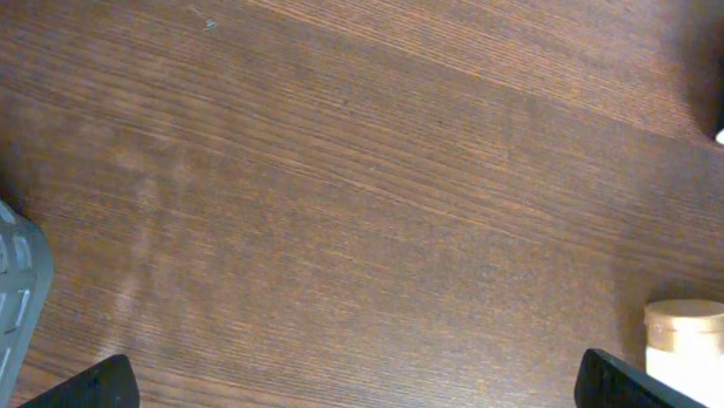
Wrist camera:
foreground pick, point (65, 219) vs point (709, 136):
point (65, 219)
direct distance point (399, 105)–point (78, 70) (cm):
21.3
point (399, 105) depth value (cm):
31.5
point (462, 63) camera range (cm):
32.4
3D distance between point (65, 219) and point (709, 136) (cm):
46.4
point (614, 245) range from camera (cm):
32.4
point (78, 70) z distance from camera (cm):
29.1
